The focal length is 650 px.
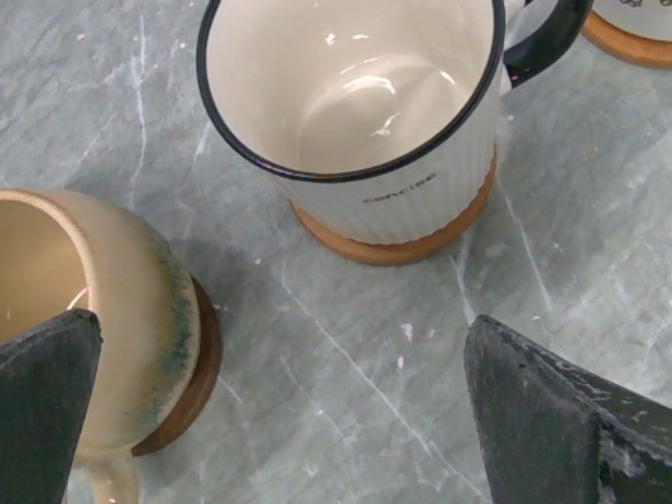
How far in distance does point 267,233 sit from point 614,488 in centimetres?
22.0

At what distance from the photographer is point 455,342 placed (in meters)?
0.261

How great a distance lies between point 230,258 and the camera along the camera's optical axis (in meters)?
0.288

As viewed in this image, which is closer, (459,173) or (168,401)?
(459,173)

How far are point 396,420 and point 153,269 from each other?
0.113m

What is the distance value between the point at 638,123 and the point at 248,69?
0.159 metres

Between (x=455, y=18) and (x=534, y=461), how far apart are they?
14.4cm

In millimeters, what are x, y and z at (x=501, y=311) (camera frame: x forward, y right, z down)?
(260, 65, 23)

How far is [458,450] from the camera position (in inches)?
9.91

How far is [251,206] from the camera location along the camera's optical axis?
0.291m

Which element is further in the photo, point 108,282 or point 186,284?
point 186,284

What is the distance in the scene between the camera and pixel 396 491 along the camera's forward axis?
0.253 metres

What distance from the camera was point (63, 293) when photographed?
27.3 cm

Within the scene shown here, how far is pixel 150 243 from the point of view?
0.227 metres

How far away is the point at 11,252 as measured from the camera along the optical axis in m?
0.241

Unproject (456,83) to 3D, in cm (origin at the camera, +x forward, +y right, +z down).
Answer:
(22.3, 4.1, -5.8)

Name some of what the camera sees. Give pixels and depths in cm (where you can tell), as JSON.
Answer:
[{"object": "white dark-rimmed cup", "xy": [360, 62], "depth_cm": 24.2}, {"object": "tan cup", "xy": [30, 294], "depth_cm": 26.0}, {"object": "dark brown coaster", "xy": [198, 395]}]

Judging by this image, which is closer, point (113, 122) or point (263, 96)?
point (263, 96)
